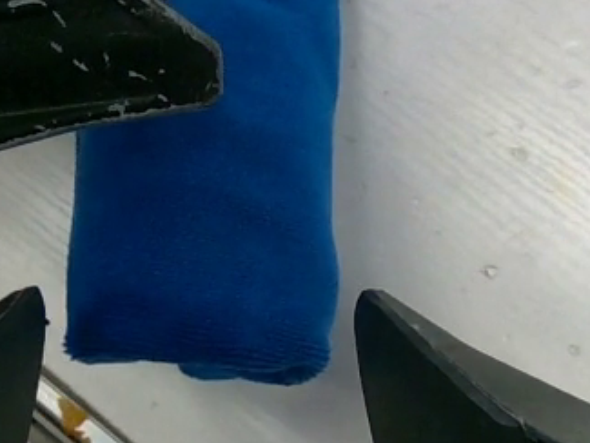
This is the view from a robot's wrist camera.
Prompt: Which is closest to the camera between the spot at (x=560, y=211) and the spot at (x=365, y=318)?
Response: spot at (x=365, y=318)

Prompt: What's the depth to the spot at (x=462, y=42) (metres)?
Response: 0.224

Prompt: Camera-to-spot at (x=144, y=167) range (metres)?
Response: 0.162

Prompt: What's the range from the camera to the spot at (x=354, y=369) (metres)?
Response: 0.226

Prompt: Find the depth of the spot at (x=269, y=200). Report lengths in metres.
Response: 0.165

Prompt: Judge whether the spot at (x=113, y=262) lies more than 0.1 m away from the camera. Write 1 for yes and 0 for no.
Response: 1

